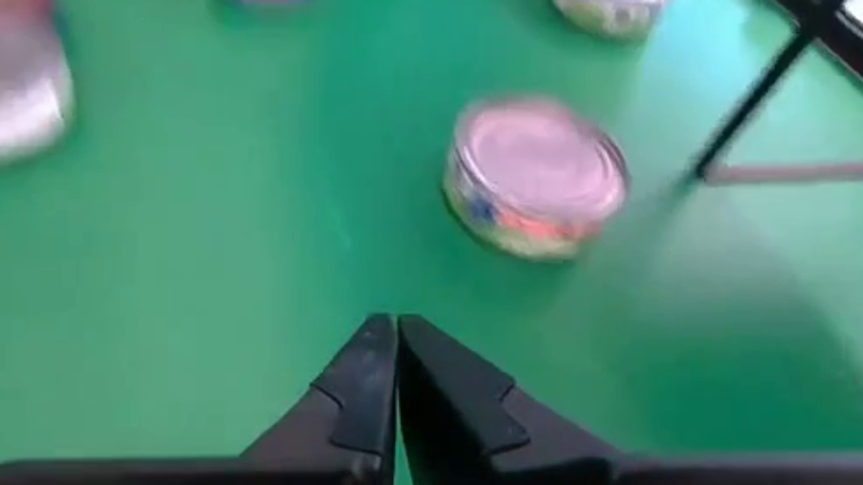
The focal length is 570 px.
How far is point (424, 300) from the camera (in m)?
0.259
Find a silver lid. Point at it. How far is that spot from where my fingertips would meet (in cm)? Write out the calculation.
Where the fingertips would meet: at (404, 336), depth ≈ 10.9 cm
Silver lid: at (535, 173), depth ≈ 27.5 cm
Forward = object depth - fingertip depth = 27.5 - 10.9 = 16.6 cm
Right of the fingertips ≈ 7.9 cm
Down from the fingertips ≈ -5.0 cm
Straight-line distance = sqrt(forward^2 + right^2 + down^2) = sqrt(16.6^2 + 7.9^2 + (-5.0)^2) = 19.1 cm
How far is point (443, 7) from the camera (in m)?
0.426
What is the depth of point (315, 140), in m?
0.317
